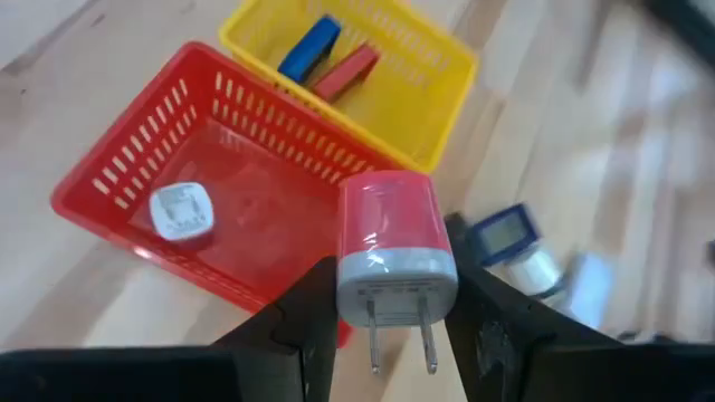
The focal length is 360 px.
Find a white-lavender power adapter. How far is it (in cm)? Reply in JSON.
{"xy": [398, 283], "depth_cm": 8.7}
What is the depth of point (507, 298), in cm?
7.5
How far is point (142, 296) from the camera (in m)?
0.21
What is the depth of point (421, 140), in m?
0.29
